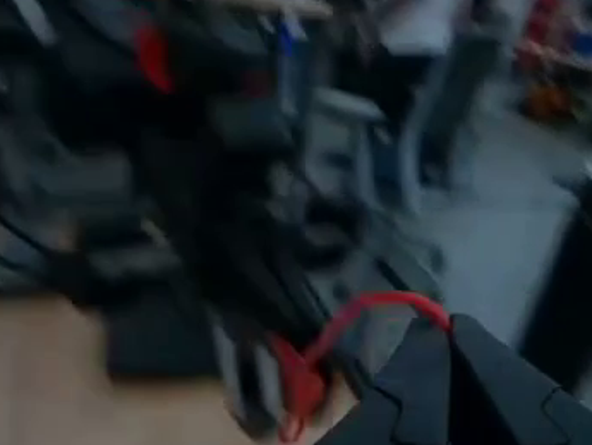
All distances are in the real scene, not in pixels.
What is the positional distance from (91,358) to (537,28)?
530.5cm

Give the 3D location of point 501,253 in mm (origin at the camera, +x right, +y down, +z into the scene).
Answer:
(1085, 162, 2803)

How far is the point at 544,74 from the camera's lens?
5005mm

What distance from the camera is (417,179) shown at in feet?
6.761

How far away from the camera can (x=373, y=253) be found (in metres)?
2.478

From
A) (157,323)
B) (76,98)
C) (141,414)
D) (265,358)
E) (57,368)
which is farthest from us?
(157,323)

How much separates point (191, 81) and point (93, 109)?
7.9 centimetres

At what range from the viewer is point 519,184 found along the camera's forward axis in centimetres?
393.8

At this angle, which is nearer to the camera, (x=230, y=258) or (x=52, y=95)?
(x=230, y=258)

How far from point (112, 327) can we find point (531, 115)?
17.552 ft

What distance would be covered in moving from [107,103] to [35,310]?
318 mm

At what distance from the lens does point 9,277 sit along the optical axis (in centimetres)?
64.4

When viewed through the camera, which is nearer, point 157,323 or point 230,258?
point 230,258

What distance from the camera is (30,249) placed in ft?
2.219

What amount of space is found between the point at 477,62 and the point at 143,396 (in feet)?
5.747

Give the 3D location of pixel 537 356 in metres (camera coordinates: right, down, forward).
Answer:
(0.422, 0.234, 0.911)

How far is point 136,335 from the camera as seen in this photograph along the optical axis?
0.585 meters

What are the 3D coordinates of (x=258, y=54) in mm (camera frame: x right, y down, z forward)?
(-22, -108, 373)

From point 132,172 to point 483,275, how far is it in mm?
2388

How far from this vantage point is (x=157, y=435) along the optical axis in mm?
492

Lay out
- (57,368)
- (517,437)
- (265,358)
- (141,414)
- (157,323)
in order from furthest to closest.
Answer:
1. (157,323)
2. (57,368)
3. (141,414)
4. (265,358)
5. (517,437)

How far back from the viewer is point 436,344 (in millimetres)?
87

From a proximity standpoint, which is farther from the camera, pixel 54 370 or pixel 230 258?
pixel 54 370
